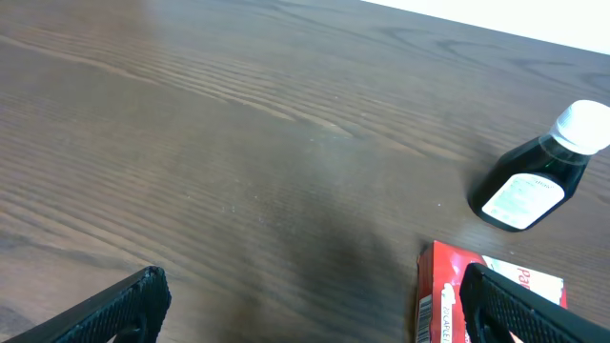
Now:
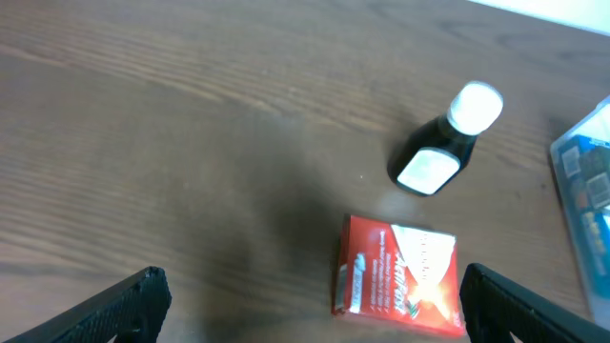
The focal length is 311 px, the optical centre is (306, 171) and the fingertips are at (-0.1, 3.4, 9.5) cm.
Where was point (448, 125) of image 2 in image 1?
[554, 142]
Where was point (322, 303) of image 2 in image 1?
[399, 340]
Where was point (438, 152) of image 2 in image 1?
[539, 176]
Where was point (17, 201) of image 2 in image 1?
[100, 196]
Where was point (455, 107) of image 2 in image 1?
[563, 123]
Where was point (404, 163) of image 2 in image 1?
[493, 189]
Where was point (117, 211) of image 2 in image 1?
[188, 215]
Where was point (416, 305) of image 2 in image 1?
out of view
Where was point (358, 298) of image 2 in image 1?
[449, 335]
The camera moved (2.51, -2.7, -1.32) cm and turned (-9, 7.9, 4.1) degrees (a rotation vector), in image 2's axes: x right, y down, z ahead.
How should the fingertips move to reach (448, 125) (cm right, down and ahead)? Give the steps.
Same point in image 1: (554, 142)
Lens distortion: small
With the camera's turn undone = (554, 142) rotated by (9, -7.9, -4.1) degrees = (492, 81)
Shift in x = 492 - 448 = 44 px
Pixels from centre = 492 - 306 = 186 px
Depth = (focal length · move right - pixels from centre · move ahead) / shift = (311 · 2.51 - 186 · (-1.32)) / 44 = (780.61 - (-245.52)) / 44 = 1026.13 / 44 = 23.3 cm
Right of the camera = (x - centre x) · depth / focal length = (448 - 306) · 23.3 / 311 = 10.6 cm
Down from the camera = (y - centre y) · depth / focal length = (125 - 171) · 23.3 / 311 = -3.4 cm
From the fingertips = (right, down, depth) - fingertips = (10.6, -3.4, 23.3) - (-0.1, 3.4, 9.5) = (10.7, -6.8, 13.8) cm
If I closed now, would that point be between the fingertips? no
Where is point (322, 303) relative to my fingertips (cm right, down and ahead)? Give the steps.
Same point in image 1: (399, 340)
Lens distortion: small
With the camera's turn undone = (399, 340) rotated by (9, -7.9, -4.1) degrees = (358, 272)
Shift in x = 358 - 322 = 36 px
Pixels from centre = 358 - 306 = 52 px
Depth = (focal length · move right - pixels from centre · move ahead) / shift = (311 · 2.51 - 52 · (-1.32)) / 36 = (780.61 - (-68.64)) / 36 = 849.25 / 36 = 23.6 cm
Right of the camera = (x - centre x) · depth / focal length = (322 - 306) · 23.6 / 311 = 1.2 cm
Down from the camera = (y - centre y) · depth / focal length = (303 - 171) · 23.6 / 311 = 10.0 cm
From the fingertips = (right, down, depth) - fingertips = (1.2, 10.0, 23.6) - (-0.1, 3.4, 9.5) = (1.3, 6.6, 14.1) cm
If I closed now, would that point be between the fingertips? no
